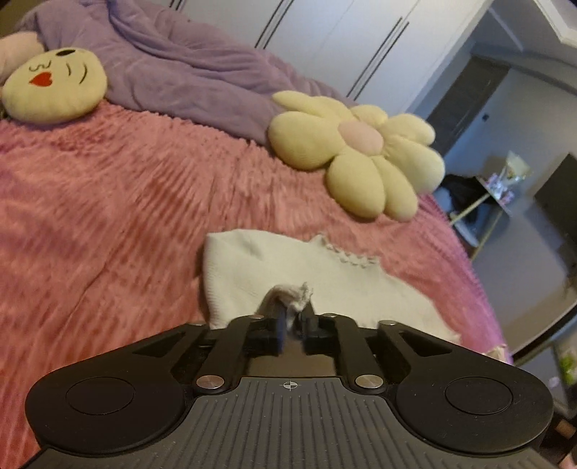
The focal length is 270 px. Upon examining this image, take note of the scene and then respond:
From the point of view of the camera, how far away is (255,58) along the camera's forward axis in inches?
31.41

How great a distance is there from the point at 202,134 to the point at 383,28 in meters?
1.827

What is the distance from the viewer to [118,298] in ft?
0.730

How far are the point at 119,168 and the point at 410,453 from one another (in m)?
0.424

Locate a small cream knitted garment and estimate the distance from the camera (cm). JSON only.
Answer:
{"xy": [260, 267], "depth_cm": 32.1}

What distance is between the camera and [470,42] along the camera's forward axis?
235.8 cm

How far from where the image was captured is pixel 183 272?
0.284 meters

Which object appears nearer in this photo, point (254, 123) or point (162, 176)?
point (162, 176)

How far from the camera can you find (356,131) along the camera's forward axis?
2.268ft

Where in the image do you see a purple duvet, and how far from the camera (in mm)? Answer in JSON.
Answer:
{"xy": [173, 65], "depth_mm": 583}

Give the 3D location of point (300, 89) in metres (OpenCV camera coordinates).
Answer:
(0.044, -0.584, 0.949)

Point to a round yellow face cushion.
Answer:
[54,87]

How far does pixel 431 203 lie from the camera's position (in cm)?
94.4

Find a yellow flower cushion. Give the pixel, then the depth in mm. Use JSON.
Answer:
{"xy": [361, 155], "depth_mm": 631}

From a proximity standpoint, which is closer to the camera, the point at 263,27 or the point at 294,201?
the point at 294,201

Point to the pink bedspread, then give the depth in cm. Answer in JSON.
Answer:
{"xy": [108, 202], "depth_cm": 27.7}

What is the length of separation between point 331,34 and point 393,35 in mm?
464

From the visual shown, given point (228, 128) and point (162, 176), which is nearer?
point (162, 176)

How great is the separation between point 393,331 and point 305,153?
533 mm

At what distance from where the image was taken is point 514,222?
1.644m

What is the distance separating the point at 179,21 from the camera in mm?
767

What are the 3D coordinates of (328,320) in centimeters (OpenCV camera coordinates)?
(1.6, 3.3, 10.4)
